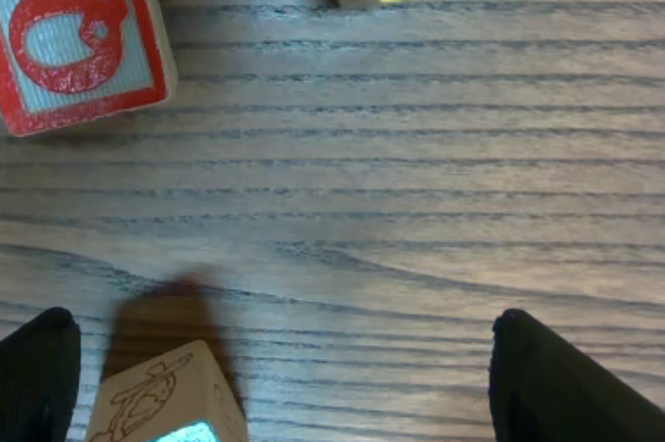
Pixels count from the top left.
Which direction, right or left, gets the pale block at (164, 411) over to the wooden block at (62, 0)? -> left
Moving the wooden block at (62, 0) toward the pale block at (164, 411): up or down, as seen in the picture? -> down
